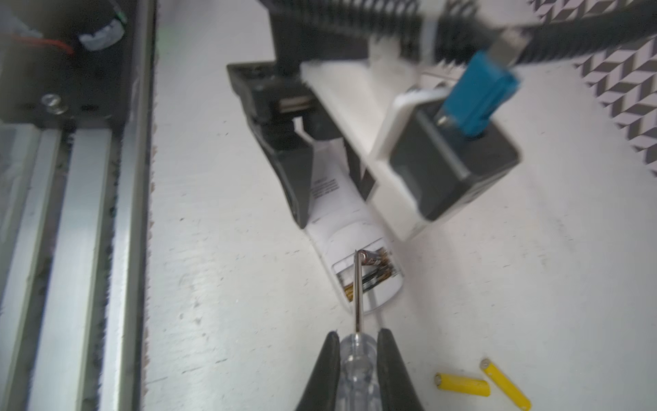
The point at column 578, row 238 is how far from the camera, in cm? It's roughly 28.2 centimetres from the lens.
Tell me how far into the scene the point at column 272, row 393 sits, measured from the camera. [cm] Estimated at 14.6 centimetres.
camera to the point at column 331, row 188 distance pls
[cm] Close to 18.7 centimetres.
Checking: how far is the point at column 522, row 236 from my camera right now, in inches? Depth: 10.1 inches.
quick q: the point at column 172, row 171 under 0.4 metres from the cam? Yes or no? yes
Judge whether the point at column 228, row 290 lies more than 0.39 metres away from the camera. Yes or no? no
